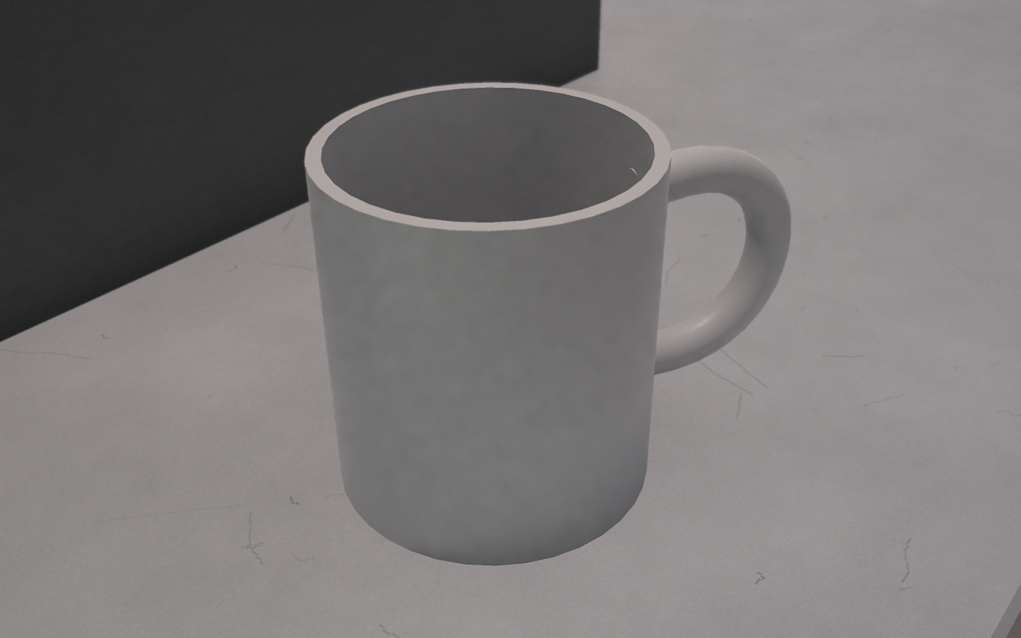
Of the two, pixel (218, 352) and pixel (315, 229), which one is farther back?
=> Pixel (218, 352)
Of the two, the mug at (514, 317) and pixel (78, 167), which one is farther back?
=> Pixel (78, 167)
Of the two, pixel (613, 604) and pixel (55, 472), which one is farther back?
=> Pixel (55, 472)
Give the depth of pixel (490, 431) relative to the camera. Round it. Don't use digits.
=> Eight inches
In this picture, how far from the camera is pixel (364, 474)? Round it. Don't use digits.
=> Nine inches
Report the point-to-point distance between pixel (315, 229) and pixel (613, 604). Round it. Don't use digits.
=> Four inches
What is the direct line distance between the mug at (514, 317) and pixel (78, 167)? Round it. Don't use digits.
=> Six inches
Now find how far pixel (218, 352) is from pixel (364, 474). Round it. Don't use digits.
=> Three inches
